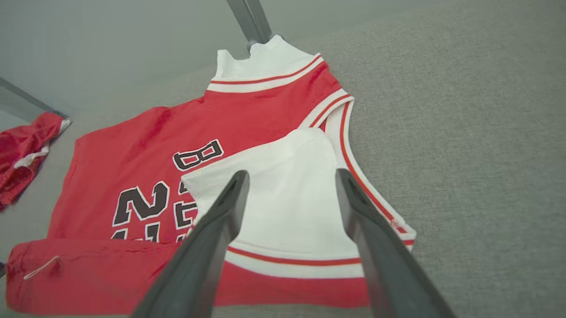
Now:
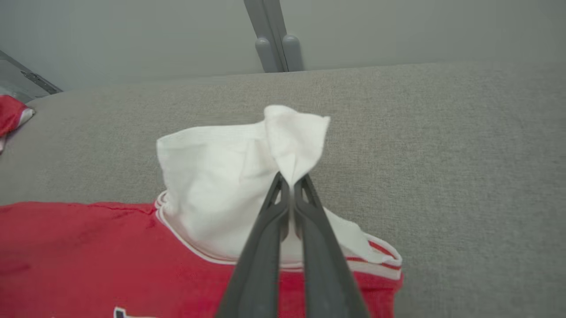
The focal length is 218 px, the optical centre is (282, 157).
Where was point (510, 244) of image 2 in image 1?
[448, 97]
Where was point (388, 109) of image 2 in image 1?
[351, 44]
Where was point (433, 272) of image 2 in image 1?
[394, 125]
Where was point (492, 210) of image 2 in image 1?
[433, 81]
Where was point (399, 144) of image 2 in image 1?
[361, 61]
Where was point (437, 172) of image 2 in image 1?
[390, 70]
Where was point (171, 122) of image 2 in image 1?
[189, 93]
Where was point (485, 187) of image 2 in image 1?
[426, 70]
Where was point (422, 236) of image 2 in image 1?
[384, 107]
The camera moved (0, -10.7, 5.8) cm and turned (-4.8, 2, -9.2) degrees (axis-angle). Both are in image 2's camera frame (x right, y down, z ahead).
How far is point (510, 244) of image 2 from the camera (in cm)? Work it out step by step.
Match in image 1: (448, 97)
Lens distortion: too large to triangulate
Depth by eye ≈ 14.0 cm
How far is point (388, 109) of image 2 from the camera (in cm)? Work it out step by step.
Match in image 1: (351, 44)
Lens distortion: small
Corrected for the turn = (351, 44) rotated by (4.8, -2, 9.2) degrees = (365, 34)
Parallax in y = 34 - 109 = -75 px
Pixels from centre = 34 - 157 = -123 px
Depth = (focal length · move down - pixels from centre · move ahead) / parallax = (218 · (-10.7) - (-123) · 5.8) / (-75) = (-2332.6 - (-713.4)) / (-75) = -1619.2 / (-75) = 21.6 cm
